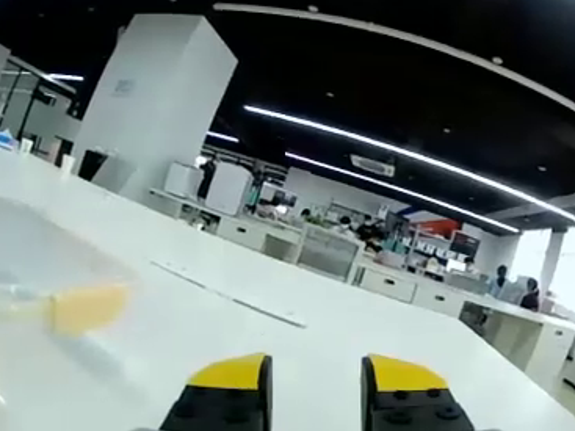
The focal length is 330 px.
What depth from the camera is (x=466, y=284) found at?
3575 mm

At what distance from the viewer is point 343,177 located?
15.704 ft

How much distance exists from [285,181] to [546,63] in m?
3.819

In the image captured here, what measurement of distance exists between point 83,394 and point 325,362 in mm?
280

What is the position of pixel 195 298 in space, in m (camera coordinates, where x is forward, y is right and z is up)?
(0.453, -0.134, -0.119)

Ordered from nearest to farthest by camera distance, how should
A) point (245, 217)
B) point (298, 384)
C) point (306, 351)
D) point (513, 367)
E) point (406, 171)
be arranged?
point (298, 384), point (306, 351), point (513, 367), point (245, 217), point (406, 171)

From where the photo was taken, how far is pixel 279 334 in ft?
1.399

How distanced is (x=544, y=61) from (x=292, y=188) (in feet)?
12.306

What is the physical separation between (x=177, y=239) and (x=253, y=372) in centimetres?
83.2

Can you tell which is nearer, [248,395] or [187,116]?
[248,395]

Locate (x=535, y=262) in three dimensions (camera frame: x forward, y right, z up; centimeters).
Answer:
(412.5, 387.9, -76.1)

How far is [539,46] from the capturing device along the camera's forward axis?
66.66 inches

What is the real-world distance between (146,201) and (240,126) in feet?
8.040

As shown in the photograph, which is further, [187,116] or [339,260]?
[187,116]

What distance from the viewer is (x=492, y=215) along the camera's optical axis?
14.283ft

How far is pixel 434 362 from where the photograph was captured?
0.465m

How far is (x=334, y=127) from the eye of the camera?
4485 millimetres

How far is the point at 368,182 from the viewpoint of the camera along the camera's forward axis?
4737 mm

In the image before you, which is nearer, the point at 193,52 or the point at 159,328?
the point at 159,328

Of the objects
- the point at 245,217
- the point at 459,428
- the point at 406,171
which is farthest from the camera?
the point at 406,171

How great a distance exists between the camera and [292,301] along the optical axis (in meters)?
0.627

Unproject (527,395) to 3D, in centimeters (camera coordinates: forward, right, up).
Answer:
(36.0, 36.8, -28.8)

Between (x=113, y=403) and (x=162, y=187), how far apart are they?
10.580 feet
